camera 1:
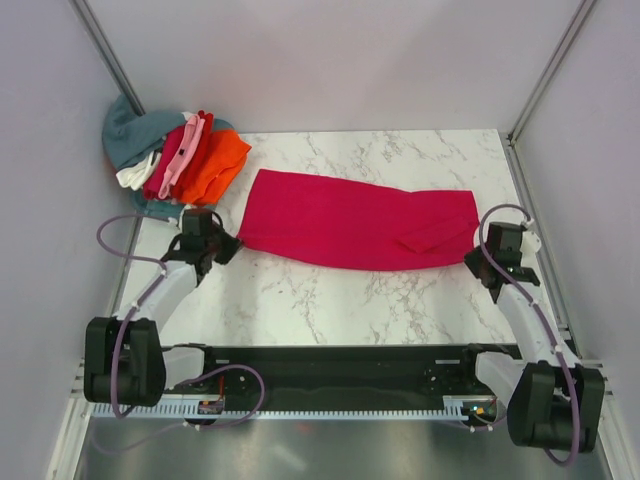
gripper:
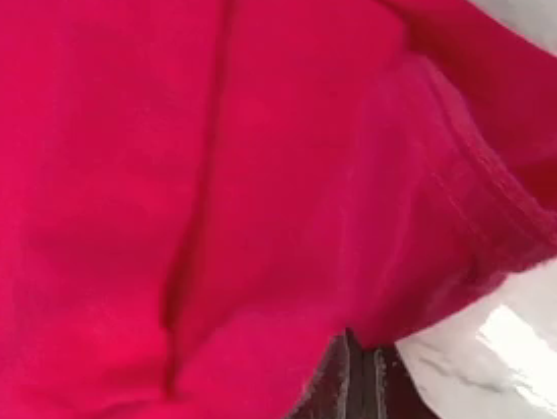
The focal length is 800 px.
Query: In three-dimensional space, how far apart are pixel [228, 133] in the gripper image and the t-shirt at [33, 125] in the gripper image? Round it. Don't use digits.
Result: Three inches
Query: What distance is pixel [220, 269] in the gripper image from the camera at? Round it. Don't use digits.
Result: Nine inches
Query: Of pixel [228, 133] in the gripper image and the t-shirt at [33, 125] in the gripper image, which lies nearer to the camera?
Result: Pixel [228, 133] in the gripper image
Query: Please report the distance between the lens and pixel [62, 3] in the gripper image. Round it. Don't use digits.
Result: Ten inches
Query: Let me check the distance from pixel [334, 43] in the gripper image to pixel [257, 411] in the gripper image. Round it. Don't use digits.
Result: Four inches
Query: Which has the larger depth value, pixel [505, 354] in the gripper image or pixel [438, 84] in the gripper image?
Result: Pixel [505, 354] in the gripper image
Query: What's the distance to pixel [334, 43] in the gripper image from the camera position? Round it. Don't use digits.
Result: Eight inches
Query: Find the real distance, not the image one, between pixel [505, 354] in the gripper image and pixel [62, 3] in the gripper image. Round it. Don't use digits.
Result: Seven inches
